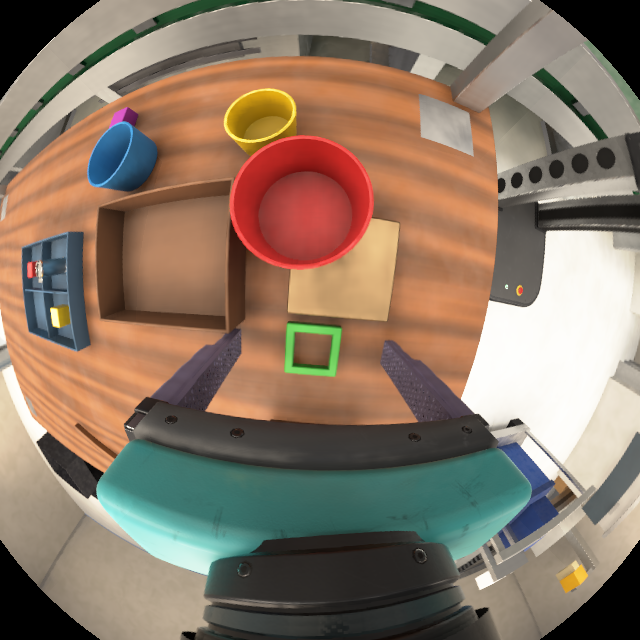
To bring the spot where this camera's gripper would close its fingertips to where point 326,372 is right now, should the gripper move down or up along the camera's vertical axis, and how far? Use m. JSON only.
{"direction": "down", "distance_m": 0.025}

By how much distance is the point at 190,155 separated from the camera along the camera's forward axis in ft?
0.558

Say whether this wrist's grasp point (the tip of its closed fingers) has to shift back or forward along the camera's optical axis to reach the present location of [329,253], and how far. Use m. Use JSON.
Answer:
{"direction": "back", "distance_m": 0.026}

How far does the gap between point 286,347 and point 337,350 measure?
47mm

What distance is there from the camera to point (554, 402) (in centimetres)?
132.4

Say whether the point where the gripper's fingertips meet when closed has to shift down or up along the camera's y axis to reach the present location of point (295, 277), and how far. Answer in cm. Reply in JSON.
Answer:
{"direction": "up", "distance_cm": 6.0}

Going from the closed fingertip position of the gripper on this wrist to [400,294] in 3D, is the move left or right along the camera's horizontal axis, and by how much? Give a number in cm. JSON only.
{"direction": "right", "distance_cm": 8.2}

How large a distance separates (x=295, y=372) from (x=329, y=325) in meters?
0.055

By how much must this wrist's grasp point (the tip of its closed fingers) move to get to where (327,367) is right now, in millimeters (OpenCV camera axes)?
(13, 21, 14)

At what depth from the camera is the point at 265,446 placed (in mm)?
61

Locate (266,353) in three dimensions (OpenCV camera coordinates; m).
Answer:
(-0.052, 0.033, 0.223)

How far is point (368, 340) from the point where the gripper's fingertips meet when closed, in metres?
0.055

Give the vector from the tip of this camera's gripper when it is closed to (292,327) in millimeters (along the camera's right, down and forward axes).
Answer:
(-18, -18, -1)

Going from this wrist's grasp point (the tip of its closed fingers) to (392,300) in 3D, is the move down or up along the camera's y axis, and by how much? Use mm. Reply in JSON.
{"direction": "up", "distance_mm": 43}

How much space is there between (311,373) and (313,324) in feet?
0.157

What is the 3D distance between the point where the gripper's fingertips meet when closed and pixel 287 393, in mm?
65

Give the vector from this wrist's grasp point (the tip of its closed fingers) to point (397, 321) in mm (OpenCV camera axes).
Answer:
(81, -23, 10)

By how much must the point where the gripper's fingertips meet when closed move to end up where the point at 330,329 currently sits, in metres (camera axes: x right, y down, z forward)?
(0.016, -0.016, 0.000)

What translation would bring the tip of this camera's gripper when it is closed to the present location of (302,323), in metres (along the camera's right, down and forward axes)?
(-0.009, -0.021, 0.001)

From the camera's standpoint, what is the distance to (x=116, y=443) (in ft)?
0.885
